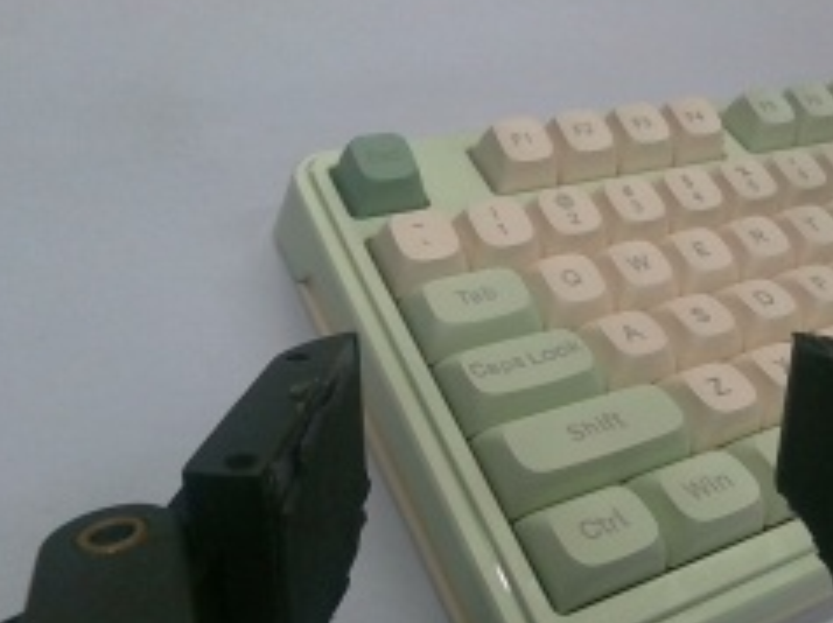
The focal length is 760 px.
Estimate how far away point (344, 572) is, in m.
0.088
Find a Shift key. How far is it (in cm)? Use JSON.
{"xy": [596, 439], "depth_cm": 14.2}
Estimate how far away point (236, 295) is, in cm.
19.7
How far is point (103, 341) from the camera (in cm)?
18.0
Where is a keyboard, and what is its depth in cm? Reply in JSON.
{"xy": [575, 264], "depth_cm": 17.3}
